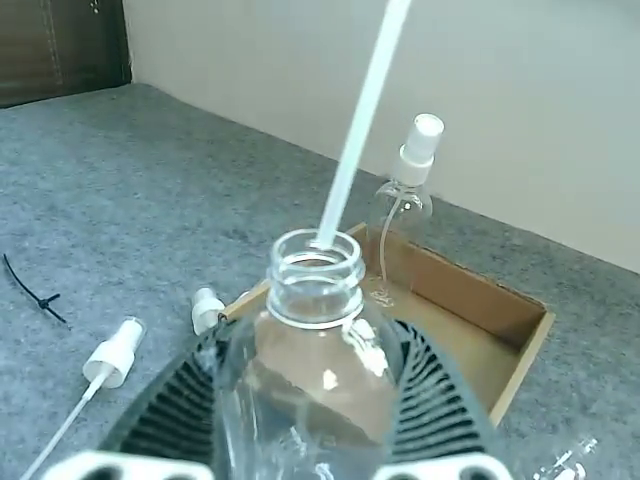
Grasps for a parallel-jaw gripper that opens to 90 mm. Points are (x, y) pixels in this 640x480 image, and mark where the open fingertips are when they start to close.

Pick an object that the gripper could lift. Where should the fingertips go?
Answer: [[86, 354], [153, 375]]

